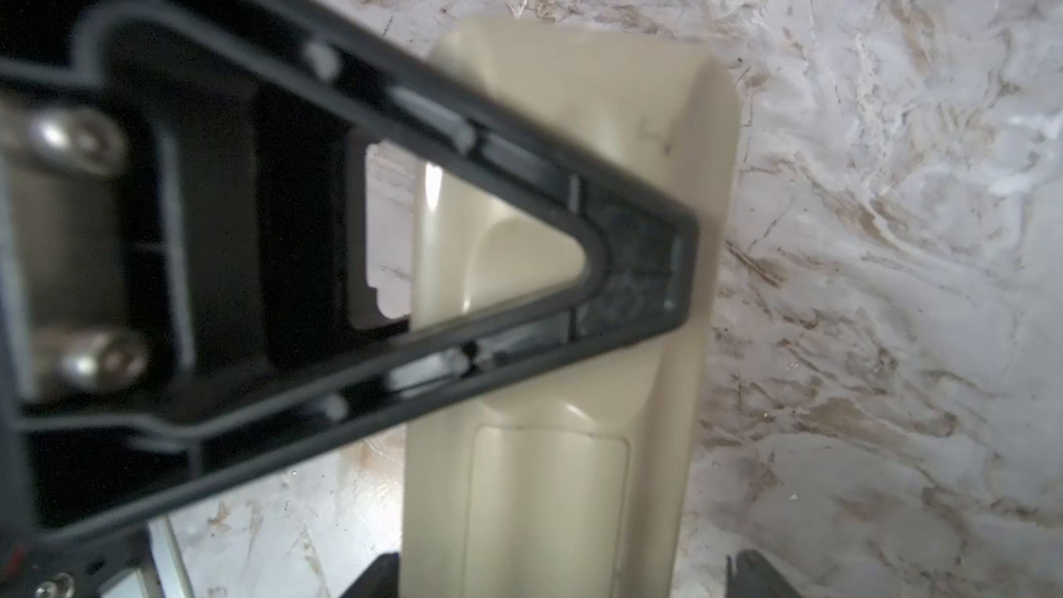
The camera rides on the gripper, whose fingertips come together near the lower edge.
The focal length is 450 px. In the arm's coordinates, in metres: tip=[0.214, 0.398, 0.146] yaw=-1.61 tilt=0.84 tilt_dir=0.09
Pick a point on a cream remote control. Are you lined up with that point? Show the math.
Cream remote control: pixel (547, 512)
Spot straight below the gripper: (563, 576)
Offset right in the picture ≈ 0.002 m
Offset up in the picture ≈ 0.013 m
Picture right, in the arm's axes = (cos(yaw), sin(yaw)) = (cos(-1.61), sin(-1.61)) = (-0.039, -0.999)
Picture up, in the arm's axes = (-sin(yaw), cos(yaw)) = (0.999, -0.039)
Move = offset right * picture right + offset up * picture up = 0.002 * (-0.039, -0.999) + 0.013 * (0.999, -0.039) = (0.013, -0.003) m
New position = tip + move = (0.214, 0.398) + (0.013, -0.003) = (0.227, 0.395) m
Distance to move = sqrt(0.013^2 + (-0.003)^2) = 0.013 m
Lined up (within 0.02 m)? 0.013 < 0.02, so yes
